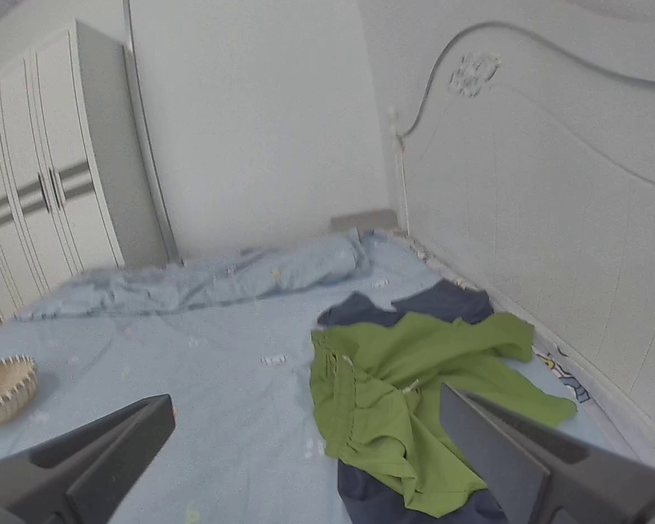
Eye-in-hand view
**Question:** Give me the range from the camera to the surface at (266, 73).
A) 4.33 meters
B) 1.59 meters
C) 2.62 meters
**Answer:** B

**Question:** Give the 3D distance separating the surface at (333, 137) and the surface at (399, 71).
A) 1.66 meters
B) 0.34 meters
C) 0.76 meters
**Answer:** C

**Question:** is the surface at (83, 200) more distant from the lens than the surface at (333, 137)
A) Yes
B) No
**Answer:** B

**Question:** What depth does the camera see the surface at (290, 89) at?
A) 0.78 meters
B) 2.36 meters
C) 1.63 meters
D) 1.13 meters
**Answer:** C

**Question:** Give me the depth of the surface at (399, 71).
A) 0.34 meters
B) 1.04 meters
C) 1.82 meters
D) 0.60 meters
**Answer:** B

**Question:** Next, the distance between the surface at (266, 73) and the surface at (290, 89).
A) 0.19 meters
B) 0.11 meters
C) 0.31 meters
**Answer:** A

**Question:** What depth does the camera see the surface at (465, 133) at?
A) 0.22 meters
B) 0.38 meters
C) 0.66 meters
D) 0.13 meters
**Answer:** C

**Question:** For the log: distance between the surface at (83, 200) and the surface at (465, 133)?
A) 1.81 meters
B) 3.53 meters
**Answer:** A

